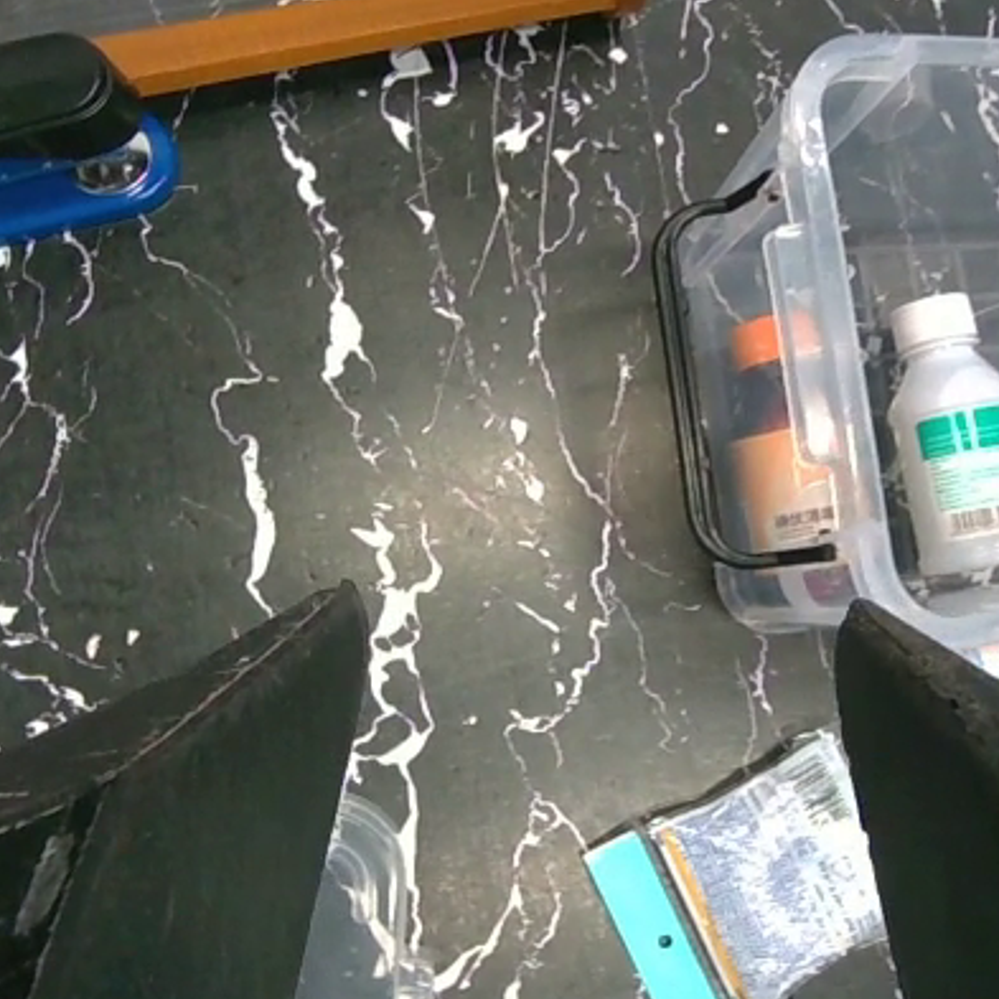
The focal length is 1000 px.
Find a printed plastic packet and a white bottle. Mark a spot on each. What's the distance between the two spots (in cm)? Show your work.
Printed plastic packet: at (735, 893), depth ≈ 33.8 cm
White bottle: at (957, 418), depth ≈ 34.6 cm
Gap across the image ≈ 18.0 cm
Depth gap = 34.6 - 33.8 = 0.8 cm
Straight-line distance = sqrt(gap across the image^2 + depth gap^2) = sqrt(18.0^2 + 0.8^2) = 18.0 cm
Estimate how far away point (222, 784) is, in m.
0.097
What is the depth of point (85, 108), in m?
0.278
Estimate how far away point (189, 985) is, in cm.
9.0
